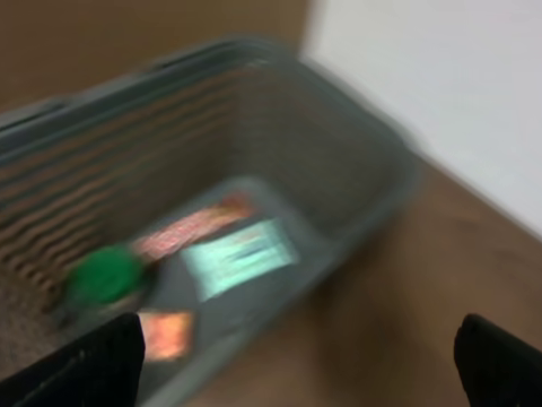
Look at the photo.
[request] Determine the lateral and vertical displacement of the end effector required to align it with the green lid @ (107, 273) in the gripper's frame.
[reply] Go 23.1 centimeters left and 19.9 centimeters down.
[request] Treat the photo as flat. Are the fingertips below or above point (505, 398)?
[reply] In the photo, the fingertips are above point (505, 398).
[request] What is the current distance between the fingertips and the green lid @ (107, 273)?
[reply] The green lid @ (107, 273) is 42.2 centimeters away.
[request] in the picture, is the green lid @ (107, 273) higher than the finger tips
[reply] Yes.
